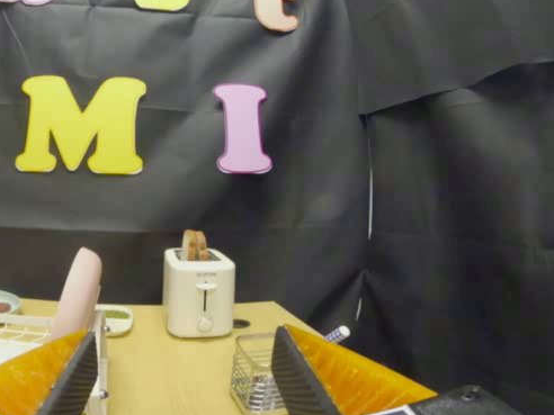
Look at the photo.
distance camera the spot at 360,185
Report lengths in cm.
119.3

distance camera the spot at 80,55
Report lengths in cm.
84.5

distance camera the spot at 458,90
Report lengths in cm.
83.2

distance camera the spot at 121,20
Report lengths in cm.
89.8

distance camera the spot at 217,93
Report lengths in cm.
102.6

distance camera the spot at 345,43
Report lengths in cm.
121.4

